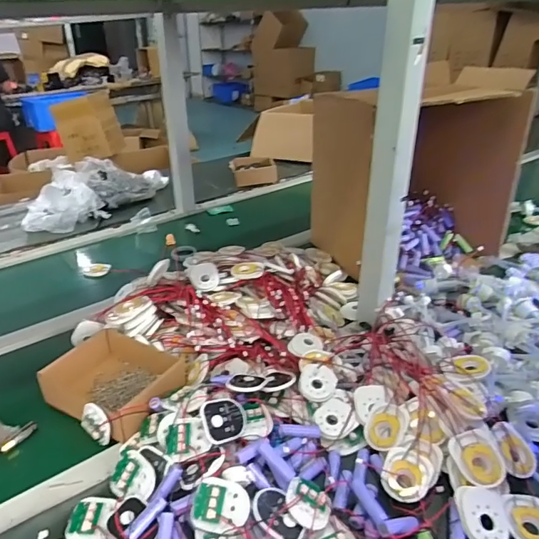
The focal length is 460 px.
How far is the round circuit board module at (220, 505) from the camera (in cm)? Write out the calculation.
Edge pixels: (191, 505), (250, 505)
Physical size ~ 6.1 cm
Size in pixels = 250 - 191 = 59 px
Depth = focal length * physical size / size in pixels = 460 * 6.1 / 59 = 47.6 cm
